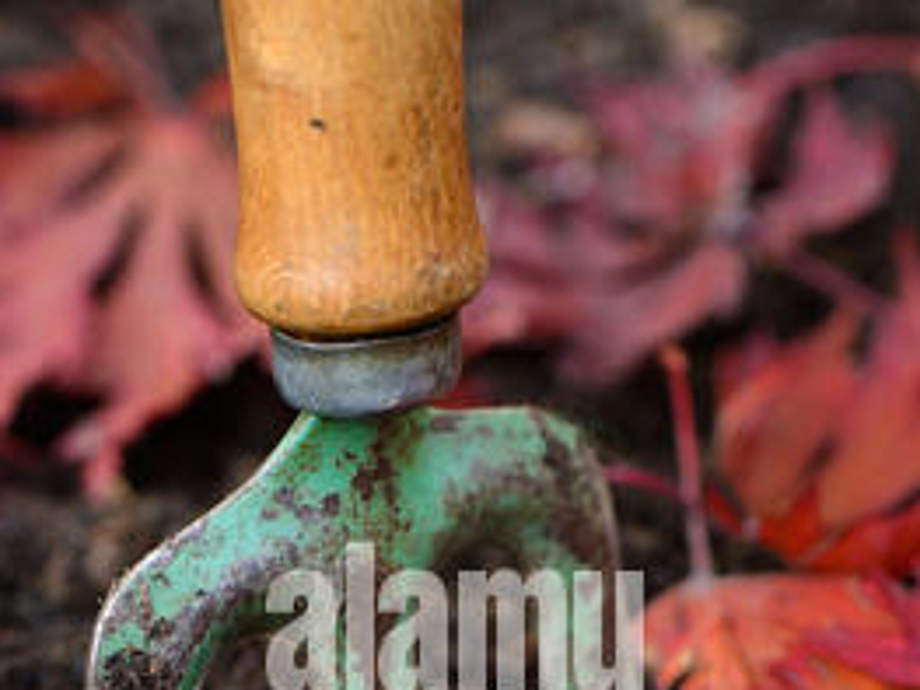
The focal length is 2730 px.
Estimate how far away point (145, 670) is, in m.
0.378
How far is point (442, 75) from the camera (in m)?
0.368
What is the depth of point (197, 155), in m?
0.550
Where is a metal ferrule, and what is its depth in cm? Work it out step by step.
Position in the image: (369, 373)
Edge pixels: (278, 380), (460, 362)
Size in pixels = √((460 - 278)² + (380 - 362)²) = 183 px
Actual size ≈ 2.5 cm
Distance = focal length × actual size / size in pixels = 2730 × 2.5 / 183 = 37.3 cm
